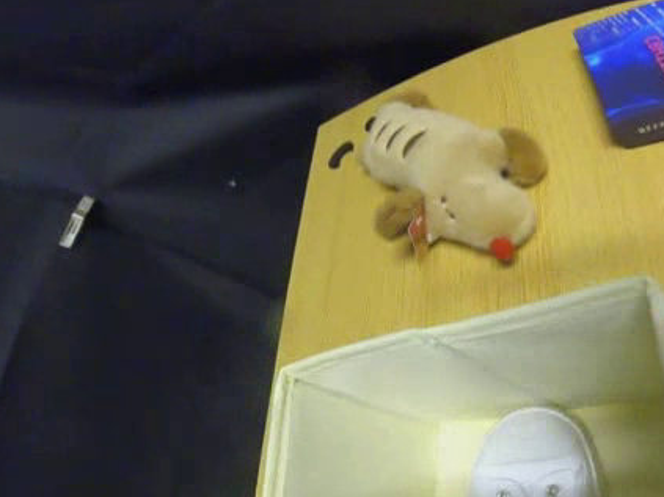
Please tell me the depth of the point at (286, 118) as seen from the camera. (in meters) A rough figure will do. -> 0.87 m.
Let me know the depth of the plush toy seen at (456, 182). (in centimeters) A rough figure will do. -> 42 cm.
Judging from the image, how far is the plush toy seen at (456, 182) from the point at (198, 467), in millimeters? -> 796 mm.
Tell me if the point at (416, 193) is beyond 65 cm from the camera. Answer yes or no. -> No.
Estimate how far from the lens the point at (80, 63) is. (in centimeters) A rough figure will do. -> 74 cm.
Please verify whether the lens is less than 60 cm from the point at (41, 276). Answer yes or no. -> No.
